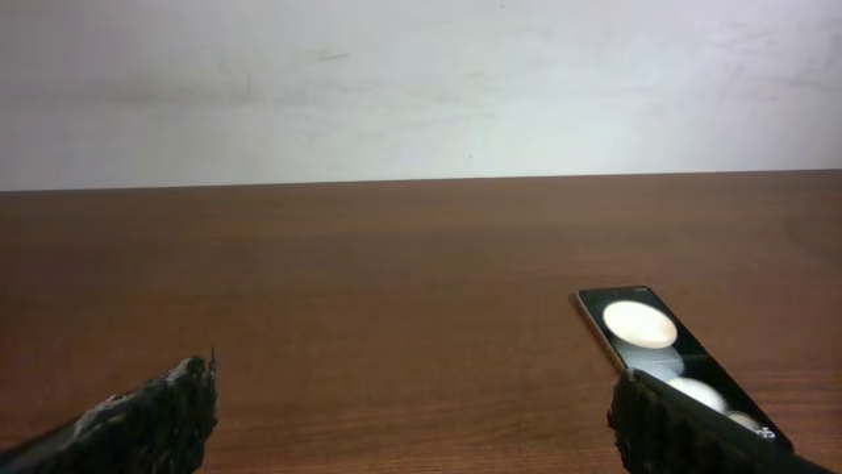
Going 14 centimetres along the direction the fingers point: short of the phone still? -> Yes.
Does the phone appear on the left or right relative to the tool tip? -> Right.
